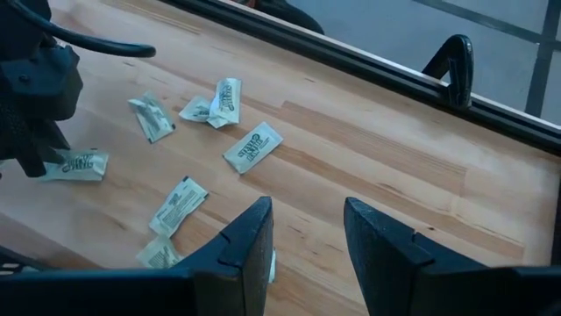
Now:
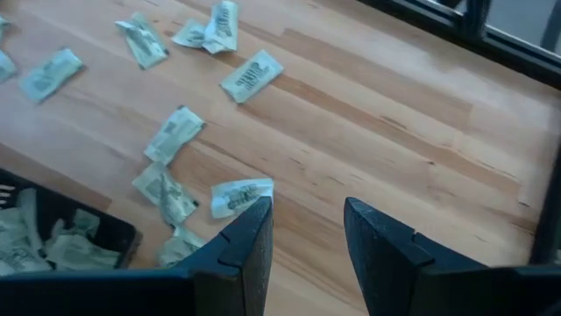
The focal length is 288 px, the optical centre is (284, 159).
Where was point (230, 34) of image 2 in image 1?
[232, 109]
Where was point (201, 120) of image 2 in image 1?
[204, 191]
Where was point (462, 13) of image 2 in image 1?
[447, 85]
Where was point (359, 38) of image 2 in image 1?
[354, 108]
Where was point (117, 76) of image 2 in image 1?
[127, 150]
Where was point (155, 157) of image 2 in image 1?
[159, 229]
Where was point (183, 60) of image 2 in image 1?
[189, 133]
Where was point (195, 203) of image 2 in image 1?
hidden
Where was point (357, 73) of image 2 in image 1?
[353, 141]
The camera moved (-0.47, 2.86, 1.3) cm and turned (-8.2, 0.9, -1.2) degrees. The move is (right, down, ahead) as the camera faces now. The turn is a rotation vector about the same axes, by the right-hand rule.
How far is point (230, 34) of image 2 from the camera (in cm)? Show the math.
Same point in image 1: (232, 109)
Lens distortion: small
Corrected for the turn = (232, 109) rotated by (8.2, -0.9, 1.2) degrees = (227, 64)
Shift in y = 64 - 34 = 30 px
Pixels from centre = 64 - 159 = -95 px
Depth = (focal length * move down - pixels from centre * move ahead) / shift = (288 * 2.86 - (-95) * 1.3) / 30 = (823.68 - (-123.5)) / 30 = 947.18 / 30 = 31.6 cm
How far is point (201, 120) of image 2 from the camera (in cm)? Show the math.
Same point in image 1: (204, 191)
Lens distortion: small
Corrected for the turn = (204, 191) rotated by (8.2, -0.9, 1.2) degrees = (199, 148)
Shift in y = 148 - 120 = 28 px
Pixels from centre = 148 - 159 = -11 px
Depth = (focal length * move down - pixels from centre * move ahead) / shift = (288 * 2.86 - (-11) * 1.3) / 28 = (823.68 - (-14.3)) / 28 = 837.98 / 28 = 29.9 cm
